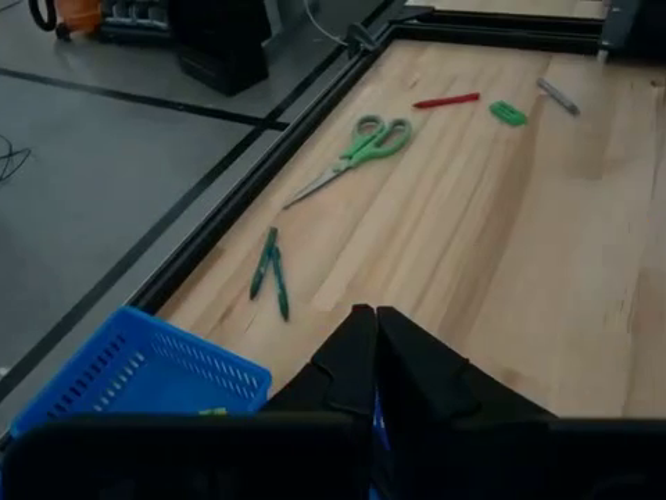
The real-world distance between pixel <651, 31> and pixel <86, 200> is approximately 208 centimetres.
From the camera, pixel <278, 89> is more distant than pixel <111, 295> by 80 centimetres.
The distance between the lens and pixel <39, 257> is 180 centimetres.
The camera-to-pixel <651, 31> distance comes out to 57 centimetres.
